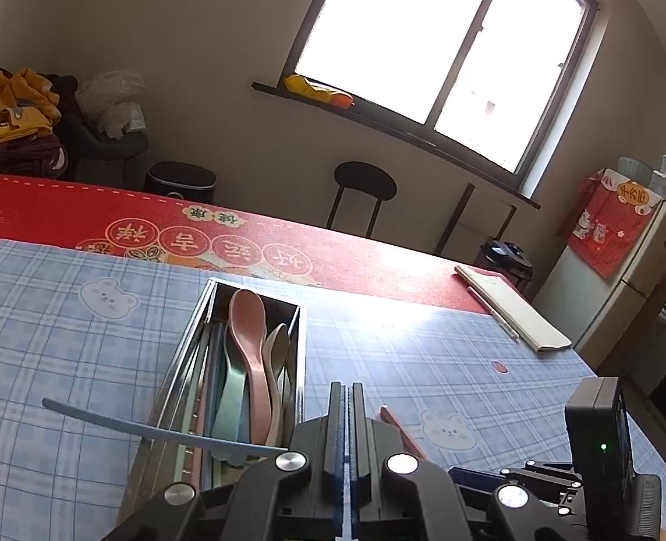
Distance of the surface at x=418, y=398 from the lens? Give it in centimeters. The surface at x=418, y=398 sits about 33.8 centimeters away.
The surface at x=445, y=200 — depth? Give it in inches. 61.5 inches, roughly.
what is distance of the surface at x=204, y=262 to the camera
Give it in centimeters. The surface at x=204, y=262 sits about 41.4 centimeters away.
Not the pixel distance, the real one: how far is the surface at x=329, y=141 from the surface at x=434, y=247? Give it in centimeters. Just about 74.2 centimeters.
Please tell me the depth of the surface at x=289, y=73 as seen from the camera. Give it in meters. The depth is 1.140 meters.
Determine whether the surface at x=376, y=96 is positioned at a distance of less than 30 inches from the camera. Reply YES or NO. NO
